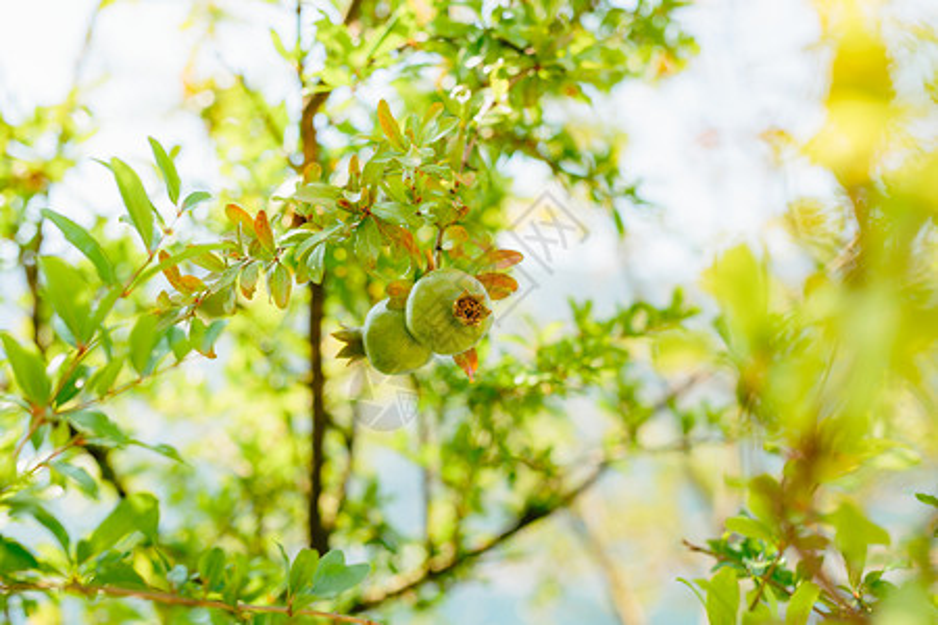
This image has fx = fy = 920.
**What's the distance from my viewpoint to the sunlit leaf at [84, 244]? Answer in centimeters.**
55.6 centimeters

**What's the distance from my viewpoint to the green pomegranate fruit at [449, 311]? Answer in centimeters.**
57.0 centimeters

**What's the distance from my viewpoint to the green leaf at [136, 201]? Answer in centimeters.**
56.5 centimeters

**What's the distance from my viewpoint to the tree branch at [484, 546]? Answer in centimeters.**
106.7 centimeters

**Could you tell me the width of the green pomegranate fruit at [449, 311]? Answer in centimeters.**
5.2 centimeters

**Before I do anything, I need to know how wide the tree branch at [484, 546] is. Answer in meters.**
0.013 meters

